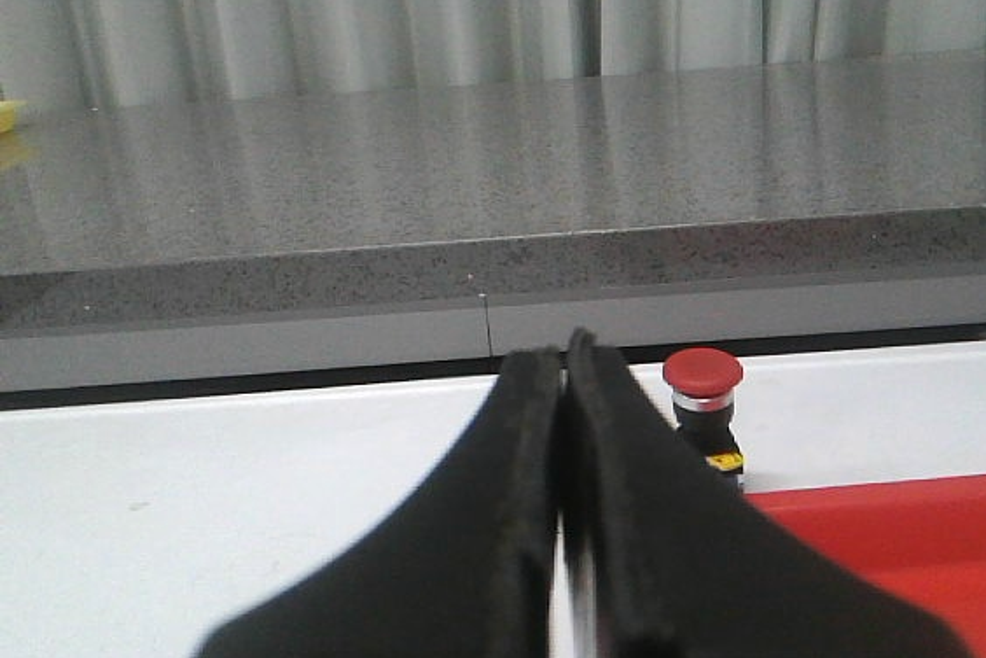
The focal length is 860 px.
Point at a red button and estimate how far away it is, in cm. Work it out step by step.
Location: (701, 371)
Edges: (663, 372), (742, 372)
Size in pixels = 742 - 663 = 79 px
Physical size ~ 3.7 cm
Depth = focal length * physical size / size in pixels = 860 * 3.7 / 79 = 40.3 cm
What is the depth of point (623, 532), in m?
0.073
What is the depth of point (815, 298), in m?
0.579
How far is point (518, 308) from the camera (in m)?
0.574
